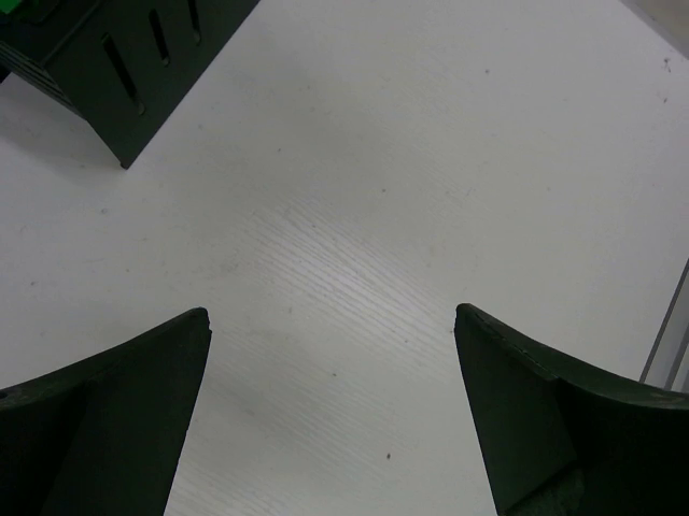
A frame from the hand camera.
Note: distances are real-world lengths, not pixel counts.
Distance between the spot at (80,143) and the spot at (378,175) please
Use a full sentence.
A straight line from the spot at (80,143) to the spot at (378,175) would be 8.5 inches long.
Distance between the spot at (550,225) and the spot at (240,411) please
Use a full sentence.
A straight line from the spot at (550,225) to the spot at (240,411) would be 11.7 inches long.
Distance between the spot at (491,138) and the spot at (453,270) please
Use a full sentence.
A straight line from the spot at (491,138) to the spot at (453,270) would be 4.9 inches long.
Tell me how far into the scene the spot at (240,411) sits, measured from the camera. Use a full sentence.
The spot at (240,411) lies at roughly 11.6 inches from the camera.
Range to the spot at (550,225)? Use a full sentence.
The z-distance from the camera to the spot at (550,225) is 14.7 inches.
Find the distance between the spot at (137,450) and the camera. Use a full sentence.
The depth of the spot at (137,450) is 3.8 inches.
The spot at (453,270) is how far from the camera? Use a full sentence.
Seen from the camera, the spot at (453,270) lies at a depth of 13.6 inches.
